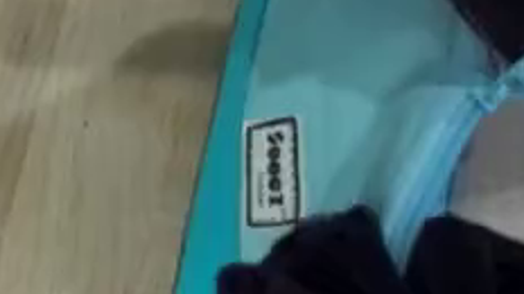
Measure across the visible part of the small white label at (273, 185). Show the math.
True size ≈ 2.7 cm
Opposite edges: (273, 120), (273, 225)
Size in pixels = 225 − 120 = 105 px
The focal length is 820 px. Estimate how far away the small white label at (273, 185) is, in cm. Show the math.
Depth = focal length × true size ÷ size in pixels = 820 × 2.7 ÷ 105 = 21.1 cm
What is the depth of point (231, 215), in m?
0.242
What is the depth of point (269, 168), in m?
0.215
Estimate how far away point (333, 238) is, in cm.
17.1
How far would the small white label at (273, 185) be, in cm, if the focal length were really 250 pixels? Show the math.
Depth = focal length × true size ÷ size in pixels = 250 × 2.7 ÷ 105 = 6.4 cm
